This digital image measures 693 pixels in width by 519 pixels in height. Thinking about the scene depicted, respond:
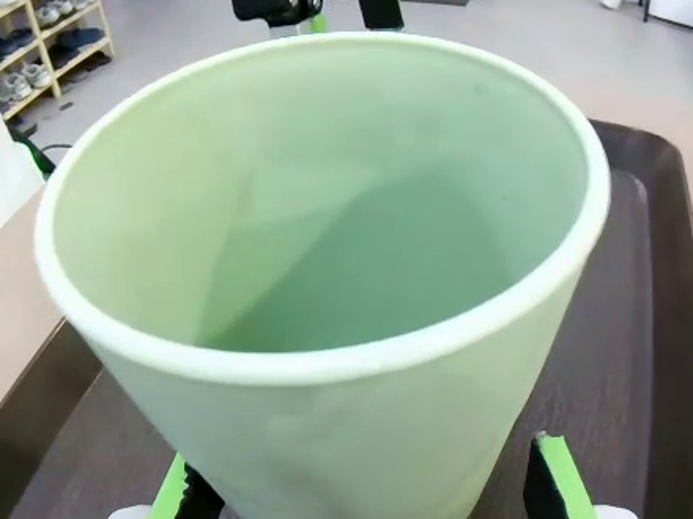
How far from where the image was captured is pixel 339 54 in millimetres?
109

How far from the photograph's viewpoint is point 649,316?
0.246m

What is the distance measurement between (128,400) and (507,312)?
0.226 meters

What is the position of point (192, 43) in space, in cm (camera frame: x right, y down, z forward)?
(-85.9, -121.3, 296.6)

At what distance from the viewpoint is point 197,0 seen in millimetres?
3644

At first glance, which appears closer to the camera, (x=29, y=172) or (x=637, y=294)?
(x=637, y=294)

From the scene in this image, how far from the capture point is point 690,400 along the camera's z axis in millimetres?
194

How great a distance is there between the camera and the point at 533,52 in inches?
100.36

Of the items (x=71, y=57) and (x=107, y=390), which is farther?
(x=71, y=57)

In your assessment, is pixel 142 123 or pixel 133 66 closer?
pixel 142 123

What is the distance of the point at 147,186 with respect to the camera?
0.320 ft

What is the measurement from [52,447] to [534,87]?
24.4 cm

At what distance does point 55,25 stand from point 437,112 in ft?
10.458

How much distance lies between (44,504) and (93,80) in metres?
3.036

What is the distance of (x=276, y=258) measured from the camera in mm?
128

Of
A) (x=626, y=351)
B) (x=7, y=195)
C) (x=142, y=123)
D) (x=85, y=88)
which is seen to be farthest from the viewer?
(x=85, y=88)

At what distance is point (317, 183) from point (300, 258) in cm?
1.9

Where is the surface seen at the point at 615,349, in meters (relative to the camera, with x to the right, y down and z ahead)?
(0.121, 0.040, 0.236)

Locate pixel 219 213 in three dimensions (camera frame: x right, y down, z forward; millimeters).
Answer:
(-26, -10, 114)

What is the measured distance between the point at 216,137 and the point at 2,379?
0.239 metres

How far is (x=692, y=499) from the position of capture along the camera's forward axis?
0.162 meters

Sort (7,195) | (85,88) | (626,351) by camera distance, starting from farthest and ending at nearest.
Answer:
1. (85,88)
2. (7,195)
3. (626,351)

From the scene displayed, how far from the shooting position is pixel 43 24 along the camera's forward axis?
254.5cm
